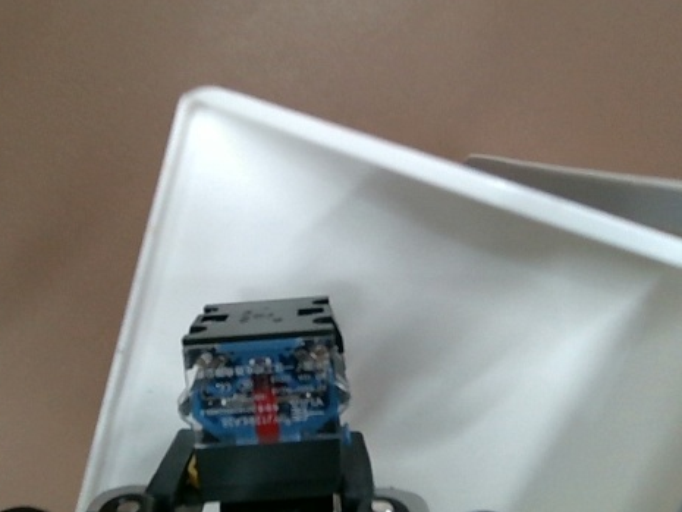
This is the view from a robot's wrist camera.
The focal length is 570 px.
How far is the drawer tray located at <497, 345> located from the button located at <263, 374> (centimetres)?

9.2 centimeters

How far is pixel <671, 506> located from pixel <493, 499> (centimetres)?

5.6 centimeters

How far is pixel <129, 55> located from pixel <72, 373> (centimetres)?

22.7 centimeters

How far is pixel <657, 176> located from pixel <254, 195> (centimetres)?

32.5 centimeters

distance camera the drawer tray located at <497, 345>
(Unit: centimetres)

18.8 centimeters

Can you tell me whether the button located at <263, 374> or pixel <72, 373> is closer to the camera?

the button located at <263, 374>

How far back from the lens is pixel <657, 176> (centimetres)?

39.1 centimeters

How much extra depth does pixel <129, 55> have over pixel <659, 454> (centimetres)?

17.4 centimeters

